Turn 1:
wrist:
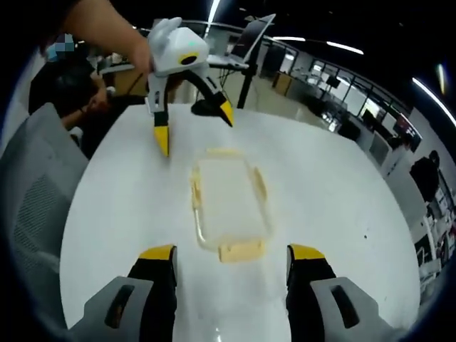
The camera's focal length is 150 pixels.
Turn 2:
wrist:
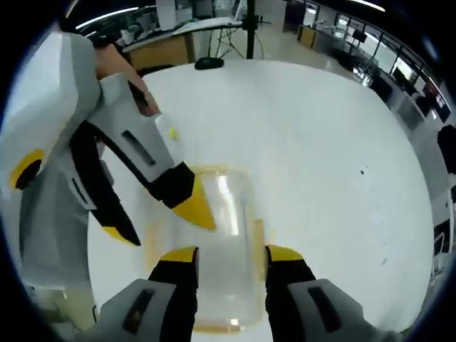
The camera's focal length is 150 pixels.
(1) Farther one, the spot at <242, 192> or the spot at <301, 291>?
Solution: the spot at <242, 192>
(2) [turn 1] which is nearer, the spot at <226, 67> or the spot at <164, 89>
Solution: the spot at <164, 89>
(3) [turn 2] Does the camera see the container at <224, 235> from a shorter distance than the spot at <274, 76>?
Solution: yes
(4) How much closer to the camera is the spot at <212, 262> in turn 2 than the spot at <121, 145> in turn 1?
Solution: 72 millimetres
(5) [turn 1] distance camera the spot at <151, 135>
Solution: 296 millimetres
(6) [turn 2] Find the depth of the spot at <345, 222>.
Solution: 196 millimetres
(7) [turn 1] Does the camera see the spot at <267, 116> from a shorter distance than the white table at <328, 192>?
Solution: no
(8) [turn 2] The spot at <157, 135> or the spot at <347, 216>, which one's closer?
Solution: the spot at <157, 135>
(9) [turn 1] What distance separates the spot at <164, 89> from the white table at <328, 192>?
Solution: 387 millimetres
